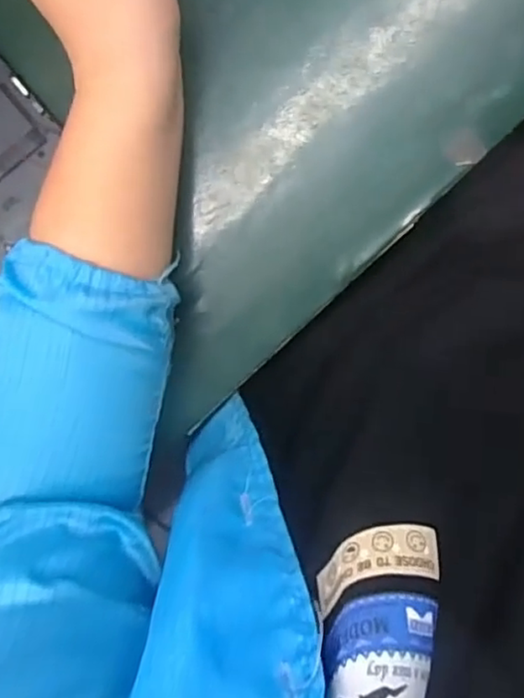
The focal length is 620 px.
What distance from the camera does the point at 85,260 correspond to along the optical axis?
339mm

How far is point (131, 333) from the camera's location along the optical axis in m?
0.356

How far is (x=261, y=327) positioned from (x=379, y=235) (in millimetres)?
101

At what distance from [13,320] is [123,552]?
5.31 inches

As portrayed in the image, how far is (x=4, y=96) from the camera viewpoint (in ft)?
1.284

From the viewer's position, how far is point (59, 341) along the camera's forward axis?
343 millimetres

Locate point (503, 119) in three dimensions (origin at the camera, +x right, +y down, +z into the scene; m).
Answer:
(0.161, -0.154, 0.376)

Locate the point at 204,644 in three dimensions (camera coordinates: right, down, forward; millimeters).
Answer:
(-18, 97, 235)

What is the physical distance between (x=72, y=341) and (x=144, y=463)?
9.4 cm

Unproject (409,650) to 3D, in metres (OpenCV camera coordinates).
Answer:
(0.049, 0.094, 0.215)

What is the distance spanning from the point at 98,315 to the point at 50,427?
0.065 metres

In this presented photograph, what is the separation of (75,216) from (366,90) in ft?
0.667

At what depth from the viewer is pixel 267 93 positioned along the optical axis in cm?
39.1

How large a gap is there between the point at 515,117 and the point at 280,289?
0.641 ft

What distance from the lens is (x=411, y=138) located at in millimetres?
385

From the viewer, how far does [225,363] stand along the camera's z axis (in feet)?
1.404

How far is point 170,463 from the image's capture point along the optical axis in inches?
17.35

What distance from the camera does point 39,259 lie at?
0.346 metres
